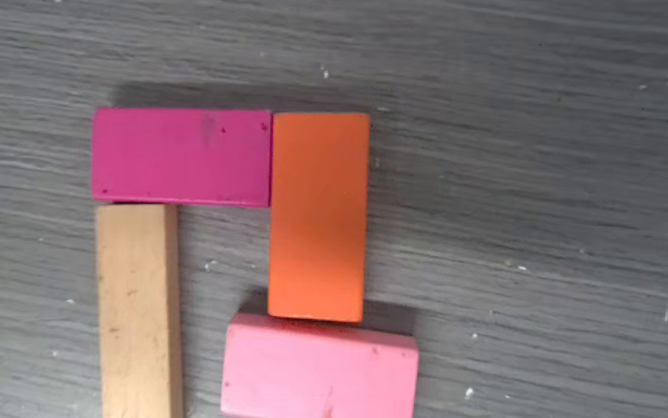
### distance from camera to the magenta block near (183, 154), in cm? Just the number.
16.2

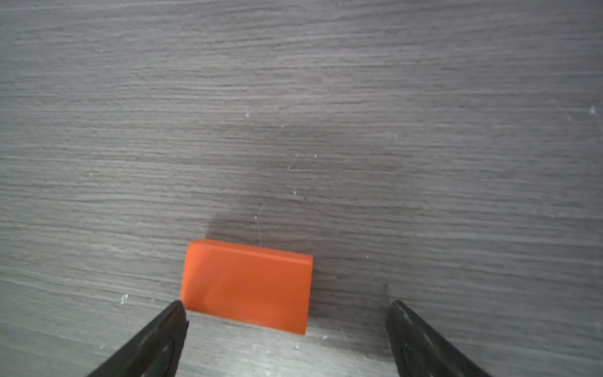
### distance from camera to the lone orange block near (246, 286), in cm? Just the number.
9.0

